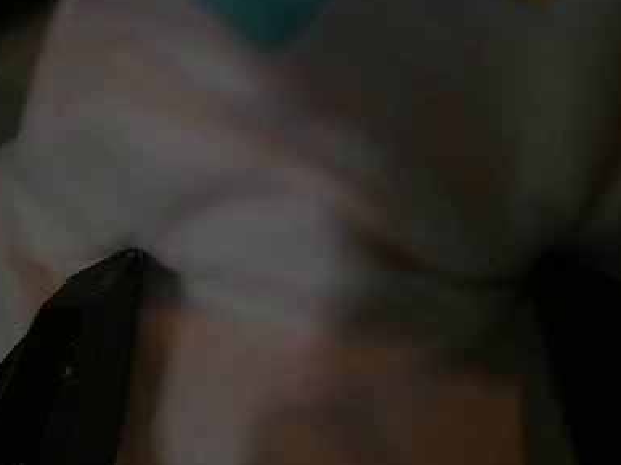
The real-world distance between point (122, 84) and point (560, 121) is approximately 6 centimetres.
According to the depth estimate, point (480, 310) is 10 centimetres from the camera.
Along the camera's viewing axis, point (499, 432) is 9 centimetres out.
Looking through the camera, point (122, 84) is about 10 centimetres away.
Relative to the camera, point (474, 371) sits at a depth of 10 centimetres.
